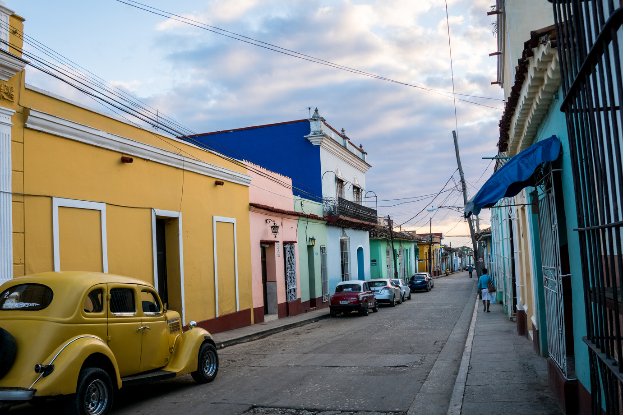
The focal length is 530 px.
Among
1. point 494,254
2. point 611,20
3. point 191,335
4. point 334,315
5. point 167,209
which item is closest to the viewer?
point 611,20

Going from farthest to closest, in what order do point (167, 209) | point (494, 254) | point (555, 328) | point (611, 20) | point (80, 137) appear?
1. point (494, 254)
2. point (167, 209)
3. point (80, 137)
4. point (555, 328)
5. point (611, 20)

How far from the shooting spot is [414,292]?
1542 inches

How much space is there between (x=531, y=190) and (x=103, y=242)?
8.77m

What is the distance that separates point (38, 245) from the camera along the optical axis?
32.4ft

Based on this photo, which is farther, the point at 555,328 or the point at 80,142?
the point at 80,142

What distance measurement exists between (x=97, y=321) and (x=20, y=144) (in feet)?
14.8

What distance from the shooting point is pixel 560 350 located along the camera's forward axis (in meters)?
6.33

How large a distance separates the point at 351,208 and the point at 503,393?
24.6 metres

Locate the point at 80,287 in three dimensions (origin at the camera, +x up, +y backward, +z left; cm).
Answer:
(-107, -699, 307)

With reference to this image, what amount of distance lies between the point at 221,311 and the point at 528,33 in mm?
11544

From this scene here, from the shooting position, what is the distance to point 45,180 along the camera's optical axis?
1019 cm

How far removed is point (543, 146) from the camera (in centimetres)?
603

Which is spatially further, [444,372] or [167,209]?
[167,209]

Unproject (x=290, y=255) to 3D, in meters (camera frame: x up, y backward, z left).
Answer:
(-2.04, -22.49, 0.91)

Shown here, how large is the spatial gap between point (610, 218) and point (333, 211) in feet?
83.9

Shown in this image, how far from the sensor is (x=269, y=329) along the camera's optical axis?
16746 millimetres

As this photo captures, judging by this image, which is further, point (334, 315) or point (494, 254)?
point (494, 254)

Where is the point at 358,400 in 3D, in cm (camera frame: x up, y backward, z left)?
(-276, -749, -68)

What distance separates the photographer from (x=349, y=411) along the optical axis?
693 centimetres

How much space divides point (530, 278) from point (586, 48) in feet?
26.3

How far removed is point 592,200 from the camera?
10.3 feet

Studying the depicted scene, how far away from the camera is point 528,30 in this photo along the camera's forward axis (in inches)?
508
